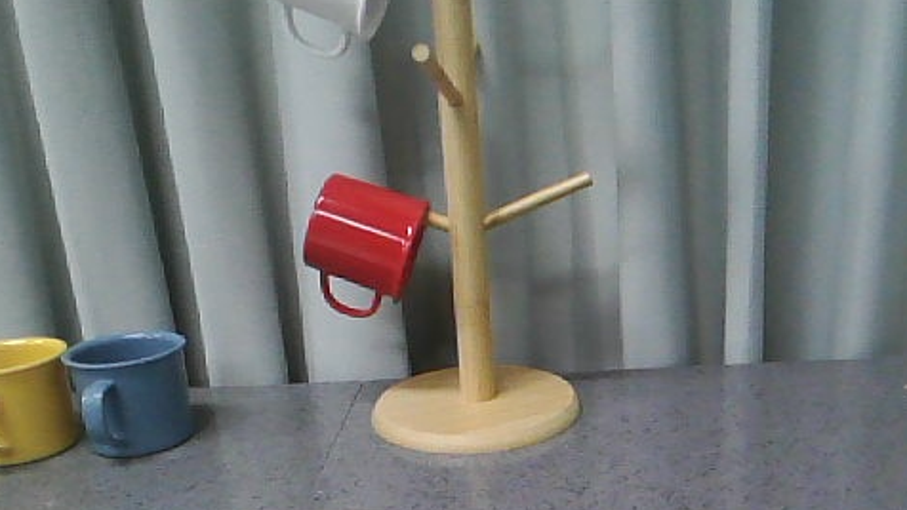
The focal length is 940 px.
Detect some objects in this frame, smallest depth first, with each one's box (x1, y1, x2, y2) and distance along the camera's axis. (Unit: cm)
- red mug: [303, 173, 429, 318], 60.7 cm
- blue mug: [63, 331, 194, 457], 60.9 cm

